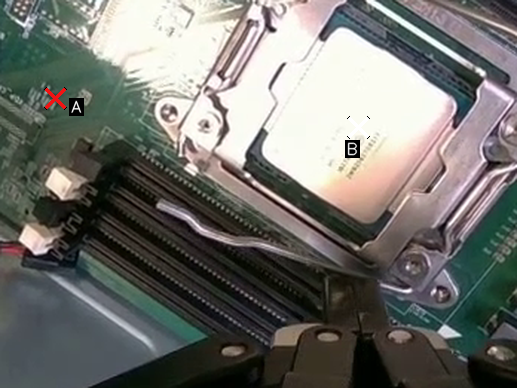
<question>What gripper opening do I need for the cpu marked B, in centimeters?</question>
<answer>4 cm.</answer>
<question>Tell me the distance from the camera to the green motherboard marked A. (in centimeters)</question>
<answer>18 cm.</answer>
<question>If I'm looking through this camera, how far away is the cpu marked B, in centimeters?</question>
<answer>15 cm.</answer>
